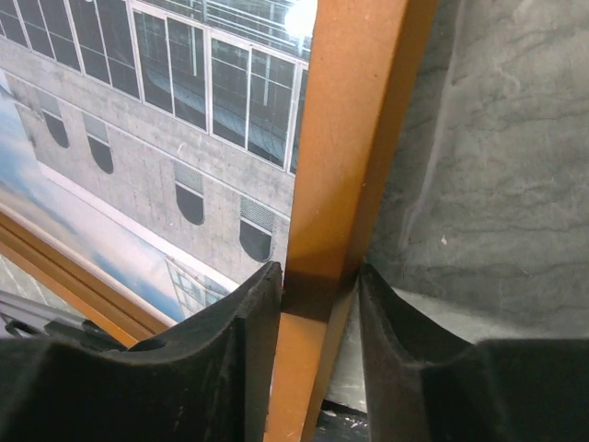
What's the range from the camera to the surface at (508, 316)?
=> 123 millimeters
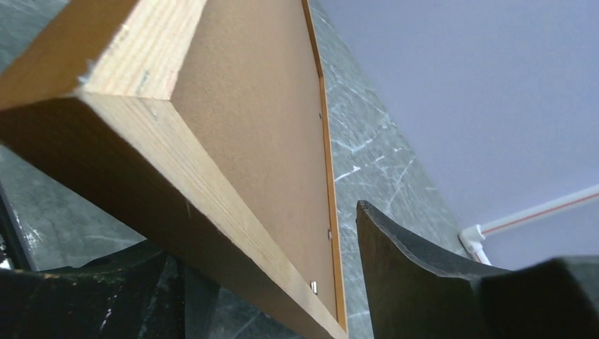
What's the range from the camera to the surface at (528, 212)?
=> 592 millimeters
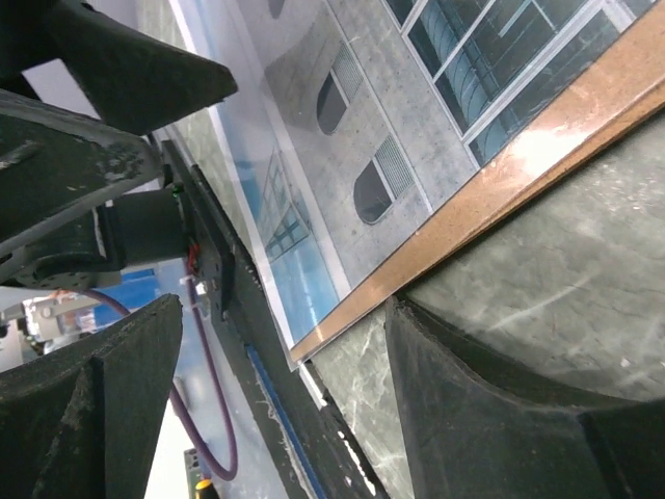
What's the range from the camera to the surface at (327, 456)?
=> 231 millimeters
